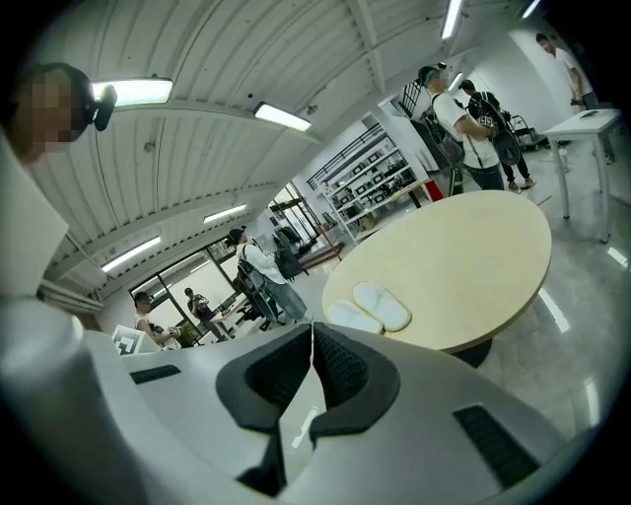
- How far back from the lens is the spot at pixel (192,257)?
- Roughly 3.95 m from the viewpoint.
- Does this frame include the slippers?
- Yes
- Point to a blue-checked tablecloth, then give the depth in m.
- This photo doesn't show any blue-checked tablecloth.
